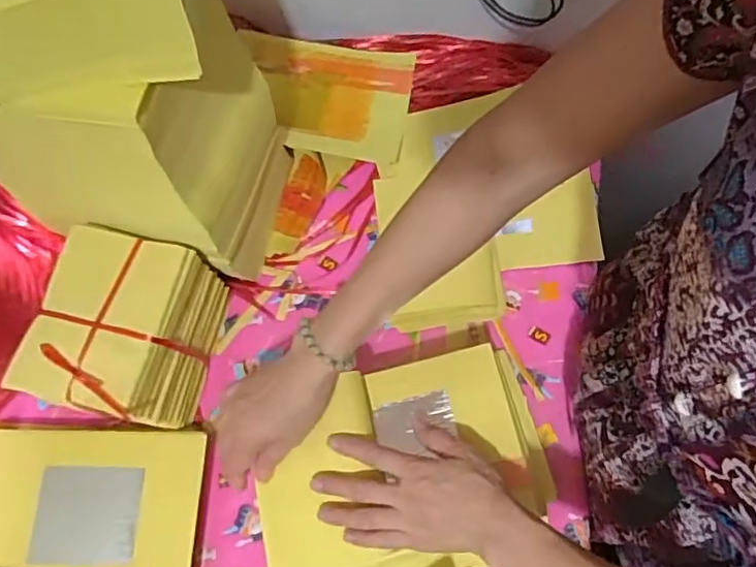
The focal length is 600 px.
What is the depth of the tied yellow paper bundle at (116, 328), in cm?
61.3
